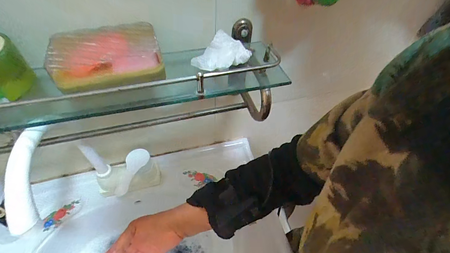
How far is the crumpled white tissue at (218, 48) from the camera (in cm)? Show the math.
Opposite edges: (231, 36), (200, 69)
Real size: about 6.6 cm
Apparent size = sqrt((231 - 200)^2 + (69 - 36)^2) = 45 px
Focal length: about 220 px
Depth = focal length * real size / apparent size = 220 * 6.6 / 45 = 32.3 cm
